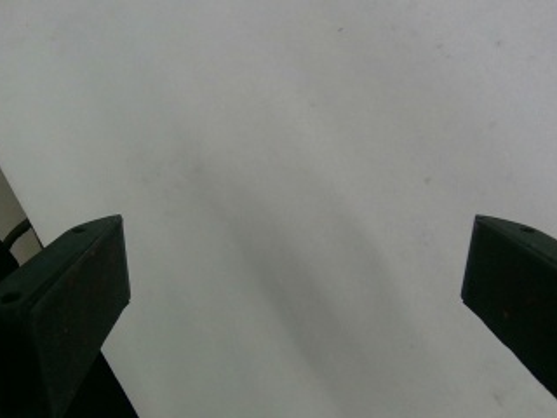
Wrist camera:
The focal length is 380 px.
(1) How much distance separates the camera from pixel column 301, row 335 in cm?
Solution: 16.6
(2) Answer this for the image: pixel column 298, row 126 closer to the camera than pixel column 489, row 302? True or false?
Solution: false
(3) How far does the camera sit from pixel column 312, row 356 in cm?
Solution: 16.5
